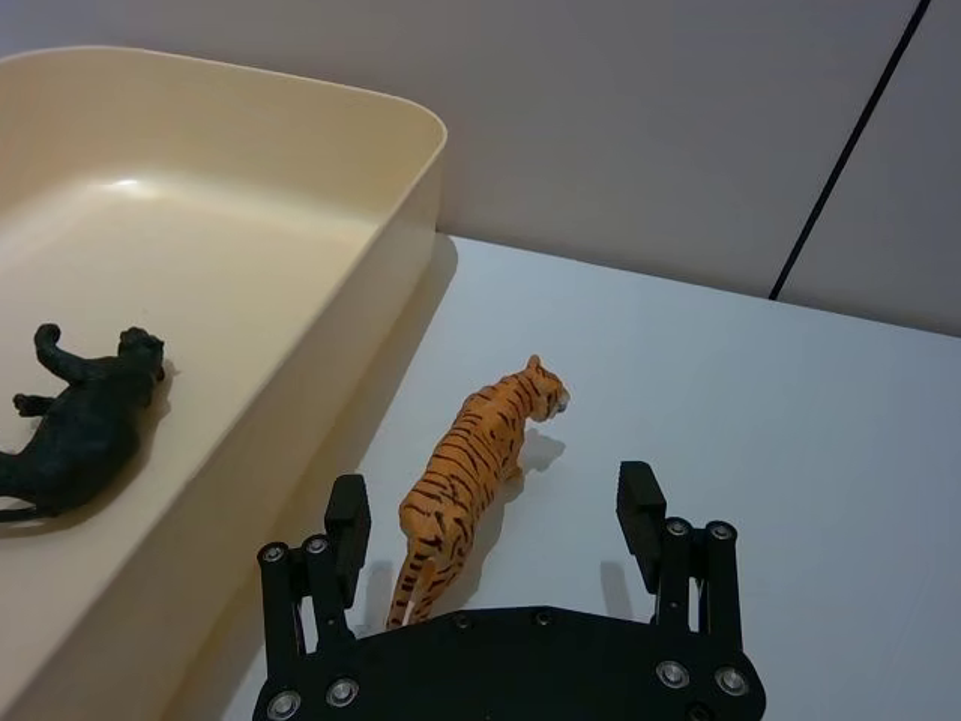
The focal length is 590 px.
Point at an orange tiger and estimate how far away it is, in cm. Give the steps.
Pixel: (478, 451)
Edges: (393, 593), (541, 361)
Size in pixels = sqrt((541 - 393)^2 + (593 - 361)^2) = 275 px
True size: about 9.7 cm
Depth = focal length * true size / size in pixels = 590 * 9.7 / 275 = 20.8 cm
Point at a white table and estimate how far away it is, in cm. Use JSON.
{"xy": [780, 419], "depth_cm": 29.2}
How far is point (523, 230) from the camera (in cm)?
37.1
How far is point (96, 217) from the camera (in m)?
0.349
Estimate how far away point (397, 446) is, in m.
0.256
